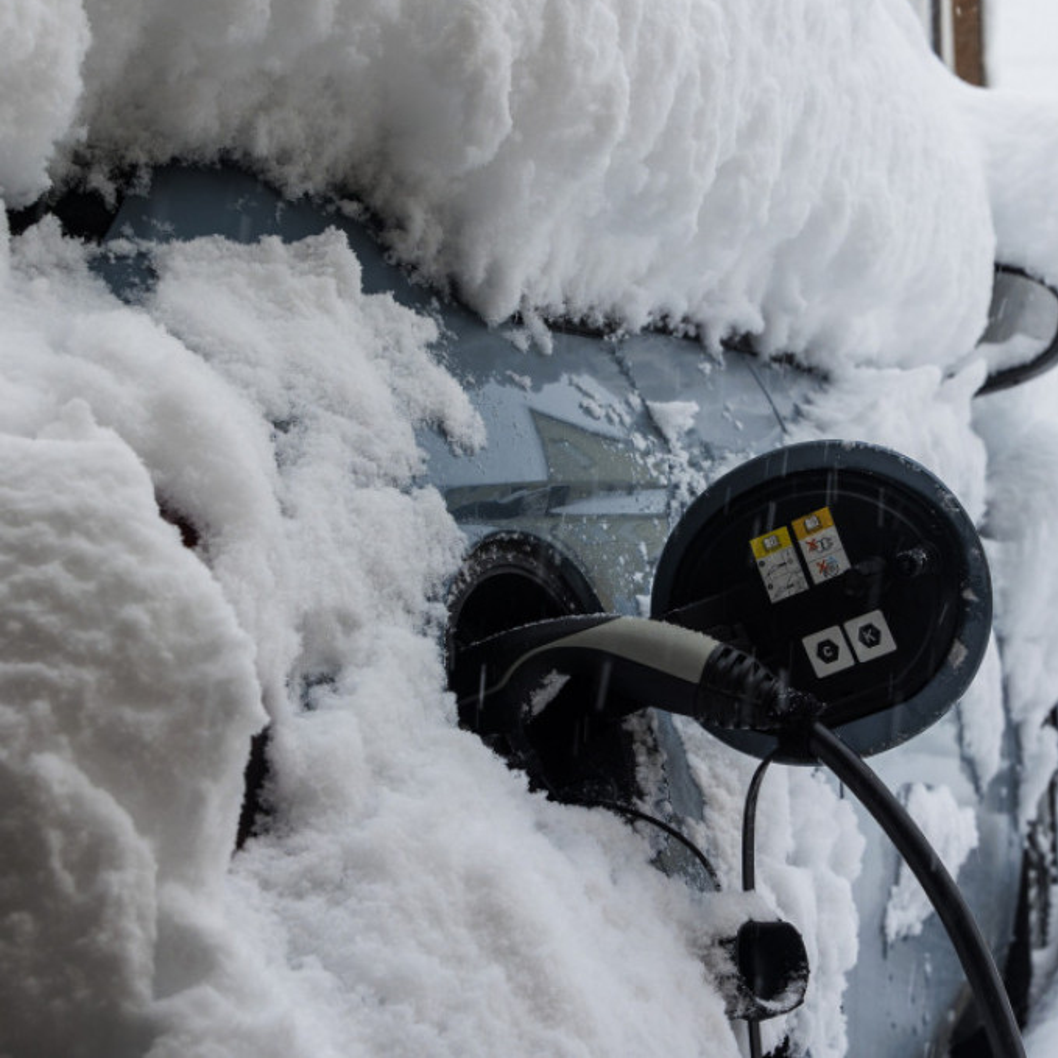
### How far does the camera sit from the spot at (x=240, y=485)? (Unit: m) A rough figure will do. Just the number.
1.1

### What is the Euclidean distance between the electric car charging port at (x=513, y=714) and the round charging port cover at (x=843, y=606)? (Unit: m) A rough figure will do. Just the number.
0.2

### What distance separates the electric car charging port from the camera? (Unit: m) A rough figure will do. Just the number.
1.2

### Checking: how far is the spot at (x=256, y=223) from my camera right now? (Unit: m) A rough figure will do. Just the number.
1.2

